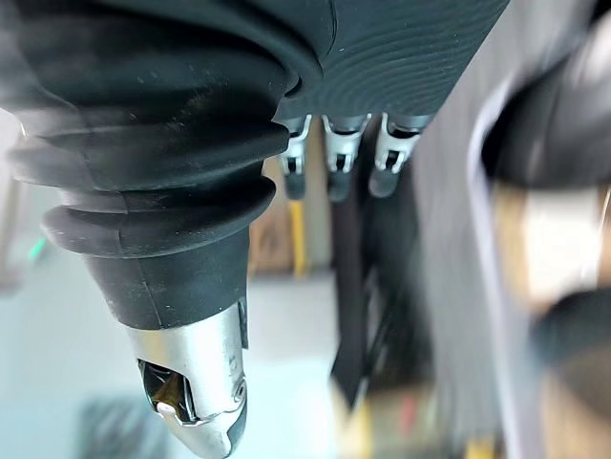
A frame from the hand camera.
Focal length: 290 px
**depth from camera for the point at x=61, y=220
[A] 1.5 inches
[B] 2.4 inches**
B

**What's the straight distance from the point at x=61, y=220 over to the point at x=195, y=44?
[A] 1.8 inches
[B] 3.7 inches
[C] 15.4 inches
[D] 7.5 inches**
A

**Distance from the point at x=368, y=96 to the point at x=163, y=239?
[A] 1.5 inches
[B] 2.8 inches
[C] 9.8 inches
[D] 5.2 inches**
B

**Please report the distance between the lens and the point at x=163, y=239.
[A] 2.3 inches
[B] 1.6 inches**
A

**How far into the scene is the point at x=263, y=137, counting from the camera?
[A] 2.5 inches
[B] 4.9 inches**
A

